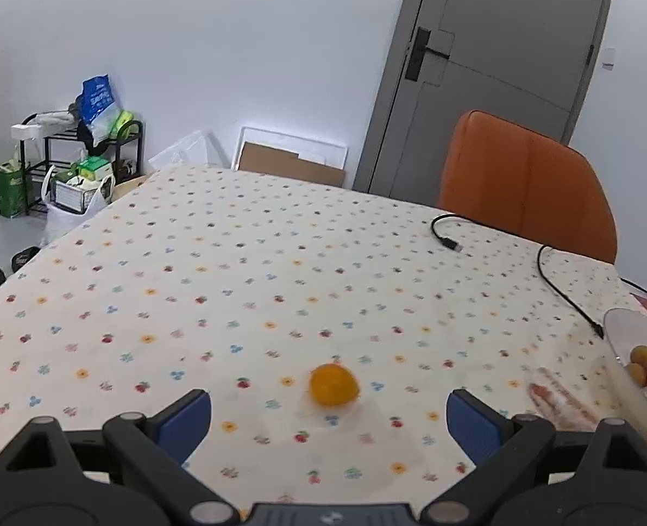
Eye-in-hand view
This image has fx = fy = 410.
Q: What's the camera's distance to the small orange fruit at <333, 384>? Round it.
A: 21 cm
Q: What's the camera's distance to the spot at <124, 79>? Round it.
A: 160 cm
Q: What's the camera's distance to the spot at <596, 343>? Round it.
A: 34 cm
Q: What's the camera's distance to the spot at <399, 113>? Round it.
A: 162 cm
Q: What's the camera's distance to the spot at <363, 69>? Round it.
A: 156 cm
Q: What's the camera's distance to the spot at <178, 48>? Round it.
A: 153 cm
